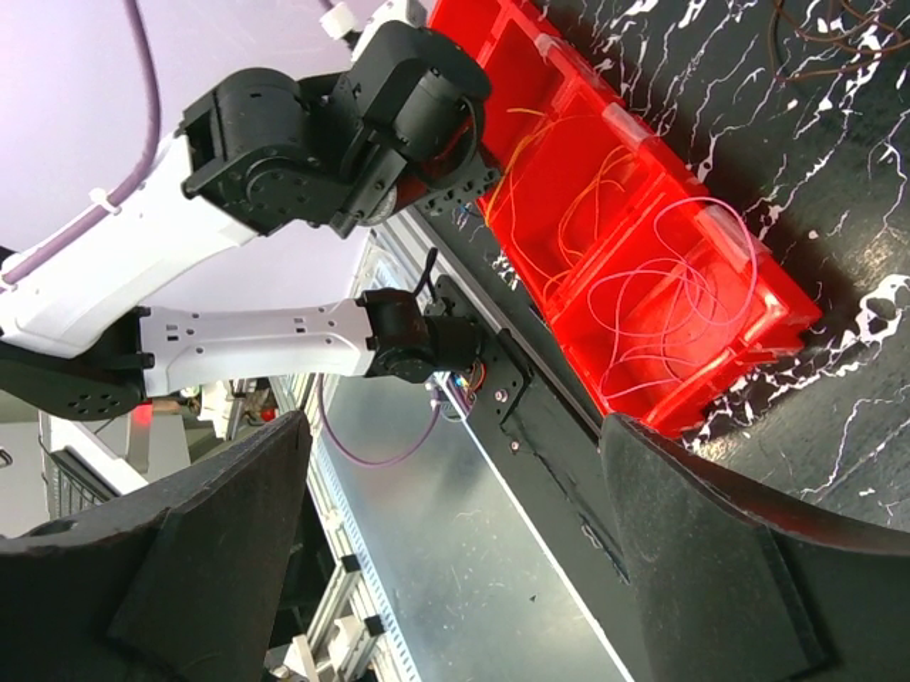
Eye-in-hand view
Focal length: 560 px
Determine the axial distance between the fingertips and the red tray at <570, 230>. Answer in centimeters. A rough figure will do. Leave out the unit.
34
How far do I need to slide sideways to line up with the red tray at <570, 230>? Answer in centimeters. A rough figure will do. Leave out the unit. Use signs: + is right.
+11
